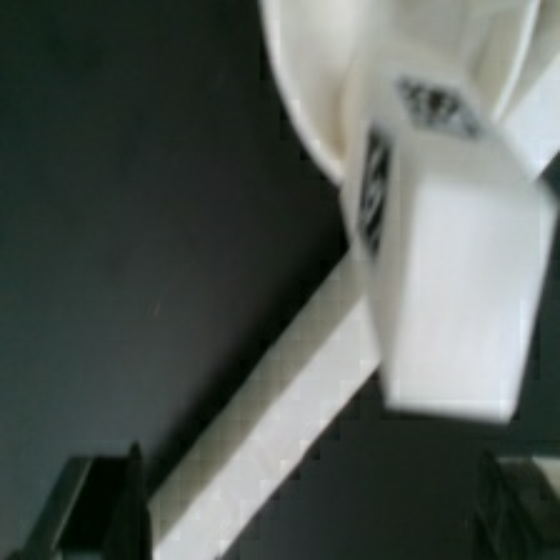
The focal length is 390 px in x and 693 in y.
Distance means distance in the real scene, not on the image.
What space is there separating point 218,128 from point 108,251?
60 millimetres

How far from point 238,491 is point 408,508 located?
4.20 inches

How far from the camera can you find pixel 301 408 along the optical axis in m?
0.17

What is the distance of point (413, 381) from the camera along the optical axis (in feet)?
0.31

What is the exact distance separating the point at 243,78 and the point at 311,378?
0.08m

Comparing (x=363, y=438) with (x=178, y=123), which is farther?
(x=363, y=438)

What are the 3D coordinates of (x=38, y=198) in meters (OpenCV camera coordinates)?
(-0.108, -0.019, 0.175)

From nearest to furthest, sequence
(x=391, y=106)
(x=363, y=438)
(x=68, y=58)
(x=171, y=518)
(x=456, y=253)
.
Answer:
1. (x=456, y=253)
2. (x=391, y=106)
3. (x=68, y=58)
4. (x=171, y=518)
5. (x=363, y=438)

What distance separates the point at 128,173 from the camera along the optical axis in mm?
175

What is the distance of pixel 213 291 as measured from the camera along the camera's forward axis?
0.19m

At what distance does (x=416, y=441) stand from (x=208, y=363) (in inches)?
4.55

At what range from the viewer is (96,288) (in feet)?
0.61

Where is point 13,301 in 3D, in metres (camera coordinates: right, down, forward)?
(-0.126, 0.007, 0.184)

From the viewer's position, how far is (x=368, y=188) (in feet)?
0.38

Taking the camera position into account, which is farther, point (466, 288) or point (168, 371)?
point (168, 371)

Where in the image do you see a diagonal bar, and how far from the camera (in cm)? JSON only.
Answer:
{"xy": [263, 426], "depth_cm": 17.1}

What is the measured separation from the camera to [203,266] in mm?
186

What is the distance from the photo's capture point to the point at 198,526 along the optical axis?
0.590ft

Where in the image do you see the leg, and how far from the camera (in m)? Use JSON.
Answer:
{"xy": [463, 276], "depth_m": 0.091}
